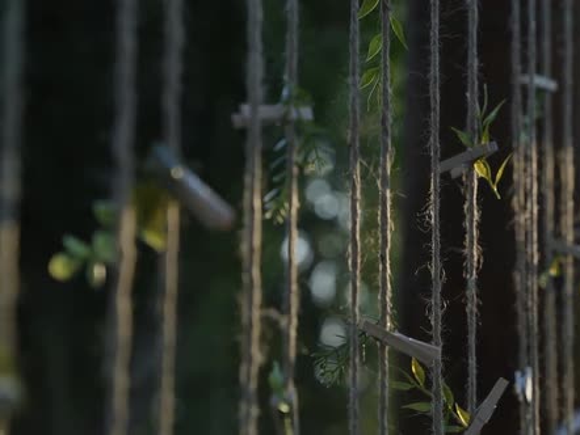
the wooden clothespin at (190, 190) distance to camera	947 mm
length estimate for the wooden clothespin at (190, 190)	66 mm
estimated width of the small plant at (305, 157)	41 mm
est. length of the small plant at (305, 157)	97 mm
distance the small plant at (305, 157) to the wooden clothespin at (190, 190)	232 mm
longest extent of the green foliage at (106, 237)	88 mm
